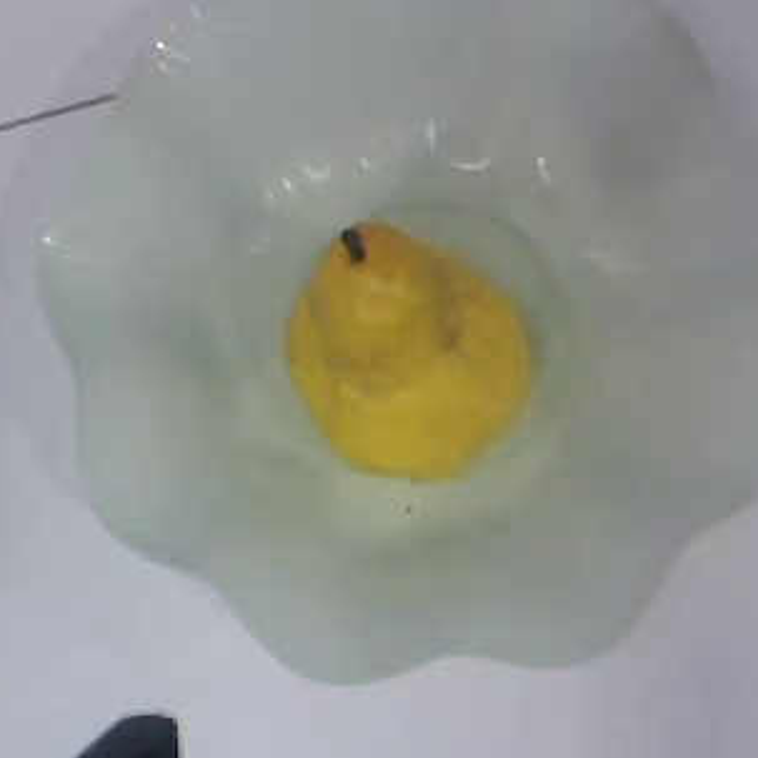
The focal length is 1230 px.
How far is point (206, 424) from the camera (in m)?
0.375
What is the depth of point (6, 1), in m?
0.415
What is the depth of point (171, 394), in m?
0.365
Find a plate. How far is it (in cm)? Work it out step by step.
Location: (654, 419)
Opposite edges: (127, 75), (716, 519)
Apparent size = sqrt((716 - 127)^2 + (519 - 75)^2) = 738 px
Real size ≈ 20.8 cm
Depth = focal length * real size / apparent size = 1230 * 20.8 / 738 = 34.7 cm
